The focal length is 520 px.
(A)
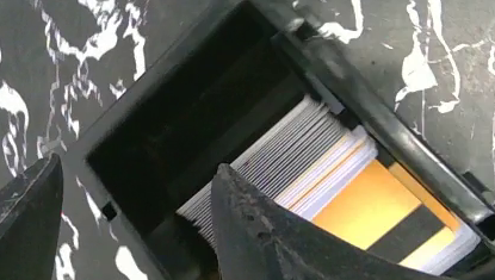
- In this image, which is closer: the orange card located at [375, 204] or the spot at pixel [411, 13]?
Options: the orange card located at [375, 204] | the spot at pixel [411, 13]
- the orange card located at [375, 204]
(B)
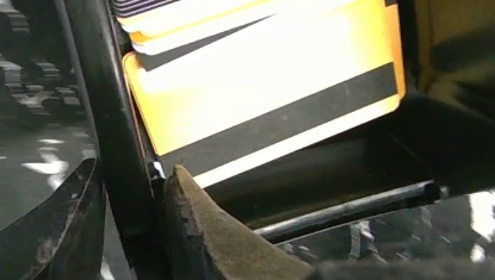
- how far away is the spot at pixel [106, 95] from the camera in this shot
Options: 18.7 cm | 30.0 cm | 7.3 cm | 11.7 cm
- 11.7 cm
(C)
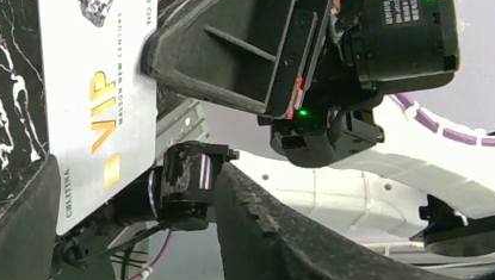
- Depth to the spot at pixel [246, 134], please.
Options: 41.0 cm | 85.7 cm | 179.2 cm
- 85.7 cm
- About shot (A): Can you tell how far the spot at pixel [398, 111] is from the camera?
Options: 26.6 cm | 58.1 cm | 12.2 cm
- 26.6 cm
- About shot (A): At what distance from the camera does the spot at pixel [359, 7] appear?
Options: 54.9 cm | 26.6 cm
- 26.6 cm
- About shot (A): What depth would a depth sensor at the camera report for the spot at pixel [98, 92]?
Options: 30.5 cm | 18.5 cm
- 30.5 cm
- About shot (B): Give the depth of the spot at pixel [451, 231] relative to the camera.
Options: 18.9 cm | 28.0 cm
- 28.0 cm
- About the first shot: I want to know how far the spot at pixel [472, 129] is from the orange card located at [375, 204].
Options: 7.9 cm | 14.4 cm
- 7.9 cm
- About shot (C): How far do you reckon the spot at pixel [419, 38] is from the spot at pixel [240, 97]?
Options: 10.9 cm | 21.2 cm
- 10.9 cm
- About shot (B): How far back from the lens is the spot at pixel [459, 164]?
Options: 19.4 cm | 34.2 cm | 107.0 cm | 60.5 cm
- 19.4 cm
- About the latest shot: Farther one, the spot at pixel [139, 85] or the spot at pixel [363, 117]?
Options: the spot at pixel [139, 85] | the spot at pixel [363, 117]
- the spot at pixel [363, 117]
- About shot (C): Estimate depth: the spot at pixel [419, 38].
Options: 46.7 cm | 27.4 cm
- 27.4 cm
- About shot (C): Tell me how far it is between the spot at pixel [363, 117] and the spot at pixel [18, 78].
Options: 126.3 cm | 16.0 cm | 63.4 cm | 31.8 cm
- 31.8 cm
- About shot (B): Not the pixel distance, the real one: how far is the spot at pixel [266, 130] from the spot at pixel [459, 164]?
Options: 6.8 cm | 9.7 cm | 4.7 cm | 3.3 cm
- 6.8 cm
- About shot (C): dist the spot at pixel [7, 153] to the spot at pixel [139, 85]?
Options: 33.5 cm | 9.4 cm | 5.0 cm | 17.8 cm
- 33.5 cm
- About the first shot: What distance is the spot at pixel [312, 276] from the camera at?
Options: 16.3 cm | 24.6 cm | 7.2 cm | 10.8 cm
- 7.2 cm
